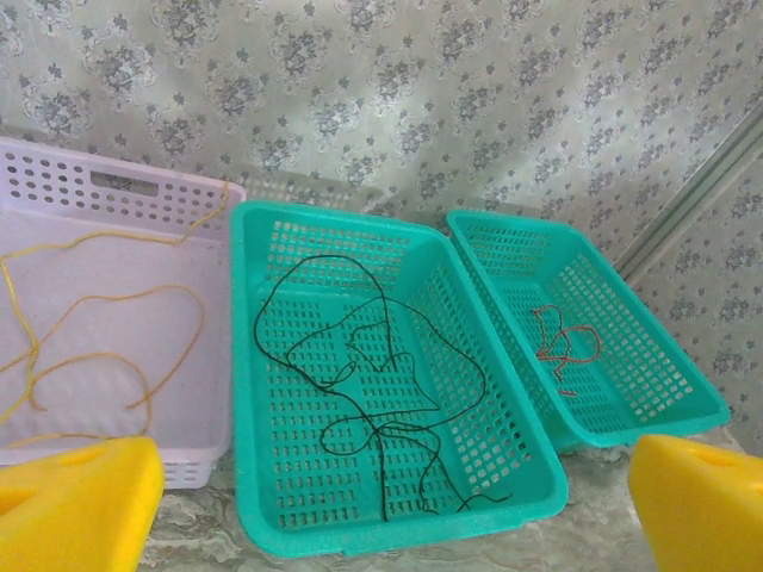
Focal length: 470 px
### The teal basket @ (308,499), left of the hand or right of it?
Left

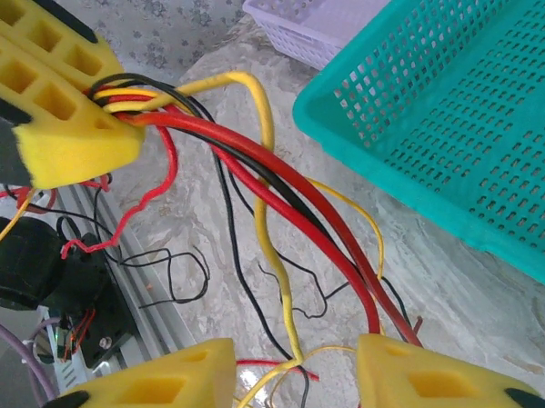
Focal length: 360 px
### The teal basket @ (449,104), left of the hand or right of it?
Right

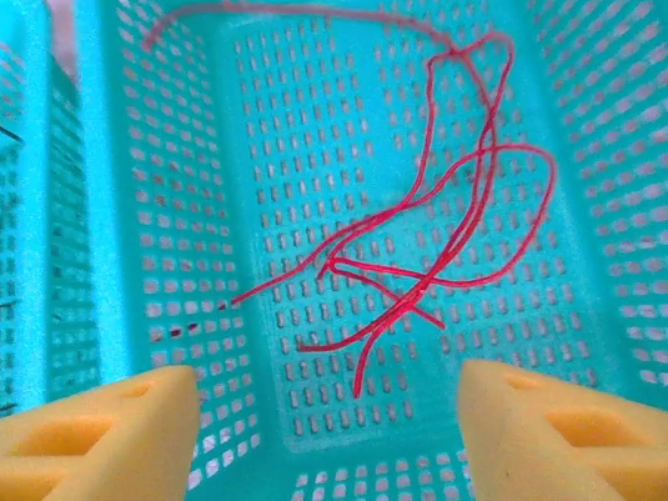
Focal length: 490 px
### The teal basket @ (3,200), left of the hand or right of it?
Left

